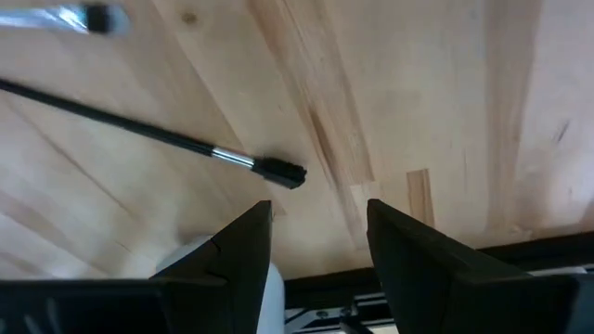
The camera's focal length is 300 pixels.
gripper has to go left to reach the thin dark-handled brush @ 285,173? Answer yes or no.
Answer:
yes
What forward advance puts the fingertips level with the thin dark-handled brush @ 285,173?
Answer:
approx. 4.7 cm
